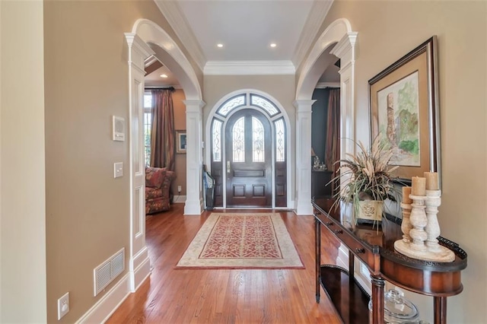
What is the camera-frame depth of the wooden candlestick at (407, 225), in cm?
100.8
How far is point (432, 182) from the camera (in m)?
0.946
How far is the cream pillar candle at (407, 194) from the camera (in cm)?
102.1
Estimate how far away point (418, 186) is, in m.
0.949
